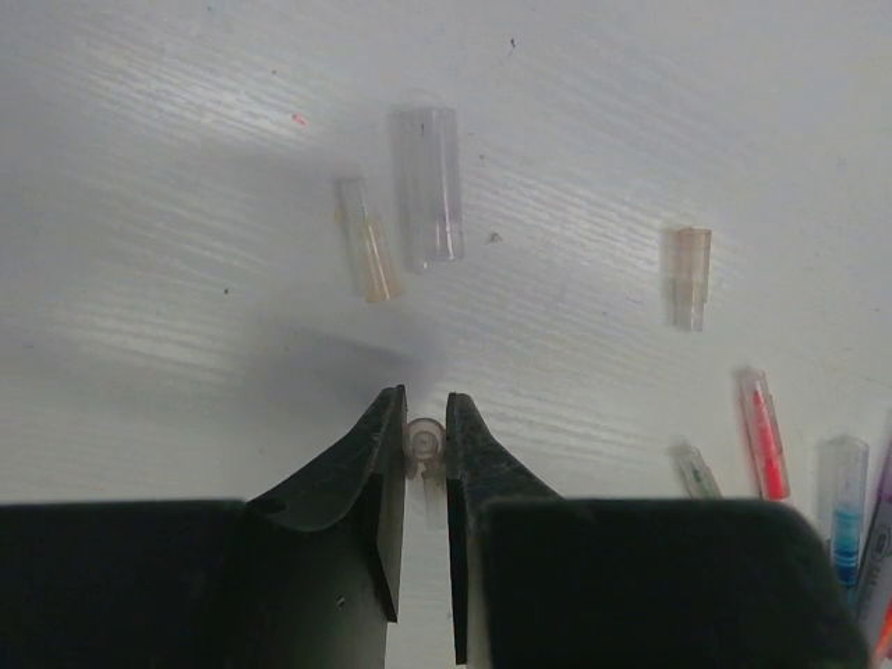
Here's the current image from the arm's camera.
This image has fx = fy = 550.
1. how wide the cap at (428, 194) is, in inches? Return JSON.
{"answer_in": 0.7}
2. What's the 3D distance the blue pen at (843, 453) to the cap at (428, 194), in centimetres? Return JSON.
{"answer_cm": 18.8}
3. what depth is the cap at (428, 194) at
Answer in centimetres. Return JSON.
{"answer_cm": 15.1}
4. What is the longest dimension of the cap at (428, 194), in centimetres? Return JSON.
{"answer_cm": 4.1}
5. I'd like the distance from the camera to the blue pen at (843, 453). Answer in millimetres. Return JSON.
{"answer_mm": 209}
